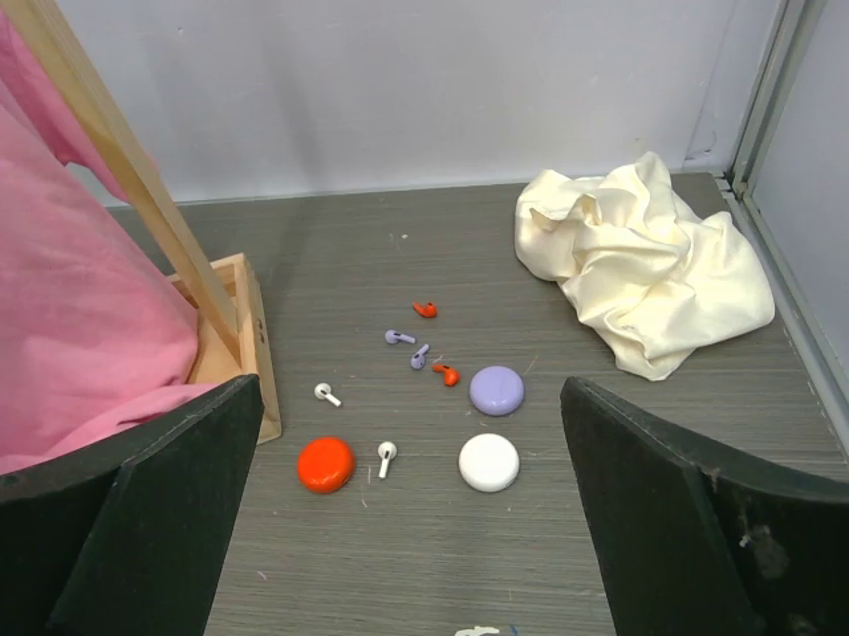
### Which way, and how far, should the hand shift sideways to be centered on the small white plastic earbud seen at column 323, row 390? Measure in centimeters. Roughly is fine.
9 to the left

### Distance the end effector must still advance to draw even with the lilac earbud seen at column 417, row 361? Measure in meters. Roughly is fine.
0.22

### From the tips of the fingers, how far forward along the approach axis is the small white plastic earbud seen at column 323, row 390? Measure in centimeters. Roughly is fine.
20

